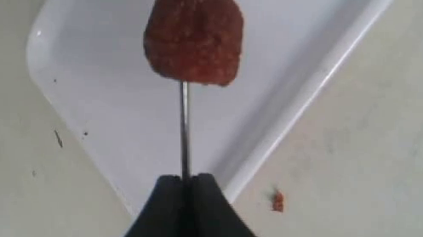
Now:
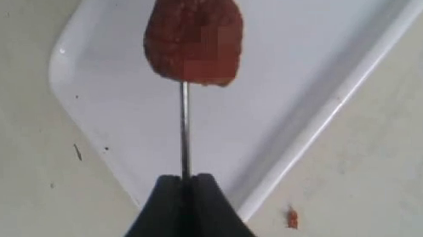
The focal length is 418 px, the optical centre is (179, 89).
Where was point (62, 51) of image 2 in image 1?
[39, 32]
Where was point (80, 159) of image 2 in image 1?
[61, 146]
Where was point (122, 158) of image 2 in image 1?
[102, 143]
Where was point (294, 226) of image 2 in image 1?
[280, 209]
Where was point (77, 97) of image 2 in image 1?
[55, 80]
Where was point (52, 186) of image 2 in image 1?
[32, 174]
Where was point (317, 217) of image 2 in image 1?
[304, 199]
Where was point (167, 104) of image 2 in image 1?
[146, 84]
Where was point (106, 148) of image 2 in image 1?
[85, 133]
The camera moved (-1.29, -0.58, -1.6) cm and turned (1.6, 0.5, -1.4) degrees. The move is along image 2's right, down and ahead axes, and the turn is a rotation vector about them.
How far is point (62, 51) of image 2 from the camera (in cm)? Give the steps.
Match in image 1: (39, 32)
Lens distortion: small
Without the rotation = (39, 32) rotated by (-1.6, -0.5, 1.4) degrees = (37, 40)
Disparity in x = 37 − 62 = -25 px
Pixels from centre = 37 − 179 = -142 px
Depth = (focal length × move right − pixels from centre × move ahead) ÷ disparity = (418 × (-1.29) − (-142) × (-1.6)) ÷ (-25) = (-539.22 − 227.2) ÷ (-25) = -766.42 ÷ (-25) = 30.7 cm
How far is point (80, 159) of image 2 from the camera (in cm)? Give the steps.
Match in image 1: (61, 146)
Lens distortion: small
Without the rotation = (61, 146) rotated by (-1.6, -0.5, 1.4) degrees = (55, 155)
Disparity in x = 55 − 80 = -25 px
Pixels from centre = 55 − 179 = -124 px
Depth = (focal length × move right − pixels from centre × move ahead) ÷ disparity = (418 × (-1.29) − (-124) × (-1.6)) ÷ (-25) = (-539.22 − 198.4) ÷ (-25) = -737.62 ÷ (-25) = 29.5 cm
